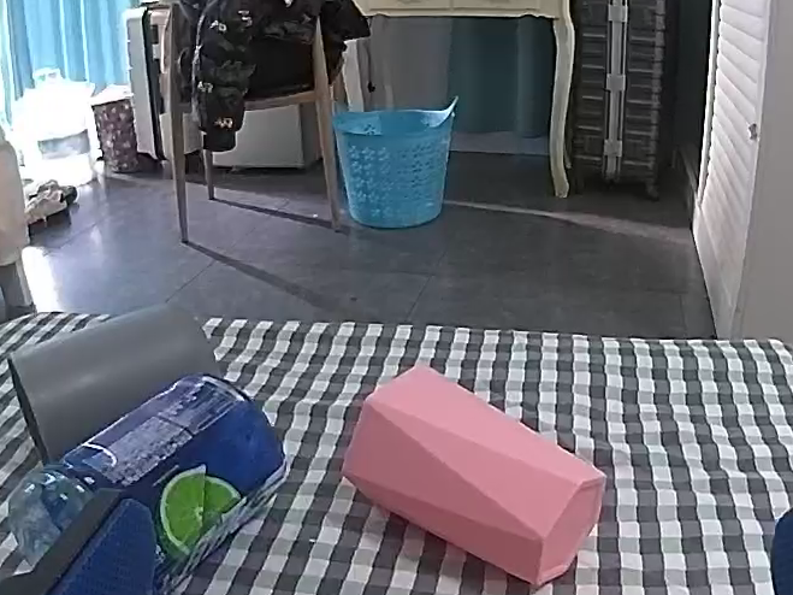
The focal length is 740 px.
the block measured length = 10.5cm
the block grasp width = 5.7cm
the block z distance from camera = 28.9cm
